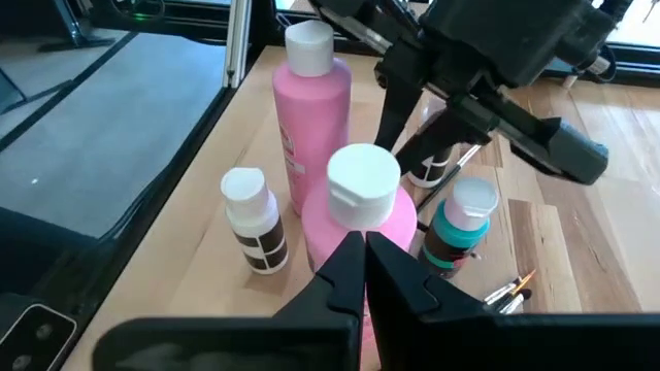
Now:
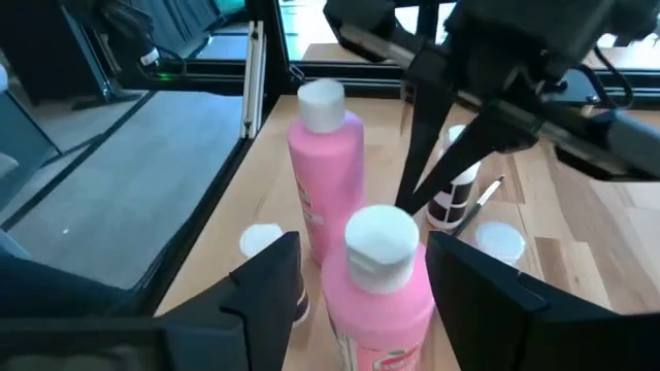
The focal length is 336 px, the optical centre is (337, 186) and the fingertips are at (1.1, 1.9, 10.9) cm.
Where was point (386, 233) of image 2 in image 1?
[369, 169]
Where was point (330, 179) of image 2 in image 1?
[314, 125]
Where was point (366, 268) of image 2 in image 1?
[348, 202]
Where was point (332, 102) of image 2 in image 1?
[320, 45]
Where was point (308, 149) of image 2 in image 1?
[294, 93]
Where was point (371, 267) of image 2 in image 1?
[353, 201]
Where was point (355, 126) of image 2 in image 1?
[342, 72]
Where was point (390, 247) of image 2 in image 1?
[372, 183]
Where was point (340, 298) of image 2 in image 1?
[320, 233]
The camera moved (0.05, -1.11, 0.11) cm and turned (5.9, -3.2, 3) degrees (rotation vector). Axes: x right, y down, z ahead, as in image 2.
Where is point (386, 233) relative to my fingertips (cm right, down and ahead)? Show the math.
Match in image 1: (369, 169)
Lens distortion: small
Without the rotation = (369, 169) rotated by (-5.9, 3.2, -3) degrees = (388, 201)
Parallax in y = 201 - 233 = -32 px
Pixels from centre = 201 - 186 = 15 px
Depth = (focal length · move down - pixels from centre · move ahead) / parallax = (336 · (-1.11) - 15 · 0.11) / (-32) = (-372.96 - 1.65) / (-32) = -374.61 / (-32) = 11.7 cm
Right of the camera = (x - centre x) · depth / focal length = (386 - 337) · 11.7 / 336 = 1.7 cm
Down from the camera = (y - centre y) · depth / focal length = (233 - 186) · 11.7 / 336 = 1.6 cm
From the fingertips = (right, down, depth) - fingertips = (1.7, 1.6, 11.7) - (1.1, 1.9, 10.9) = (0.6, -0.3, 0.8) cm
Between the fingers? maybe
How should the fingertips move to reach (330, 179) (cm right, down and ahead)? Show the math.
Match in image 1: (314, 125)
Lens distortion: small
Without the rotation = (314, 125) rotated by (-5.9, 3.2, -3) degrees = (331, 161)
Parallax in y = 161 - 179 = -18 px
Pixels from centre = 161 - 186 = -25 px
Depth = (focal length · move down - pixels from centre · move ahead) / parallax = (336 · (-1.11) - (-25) · 0.11) / (-18) = (-372.96 - (-2.75)) / (-18) = -370.21 / (-18) = 20.6 cm
Right of the camera = (x - centre x) · depth / focal length = (330 - 337) · 20.6 / 336 = -0.4 cm
Down from the camera = (y - centre y) · depth / focal length = (179 - 186) · 20.6 / 336 = -0.4 cm
From the fingertips = (right, down, depth) - fingertips = (-0.4, -0.4, 20.6) - (1.1, 1.9, 10.9) = (-1.5, -2.3, 9.7) cm
Between the fingers? no
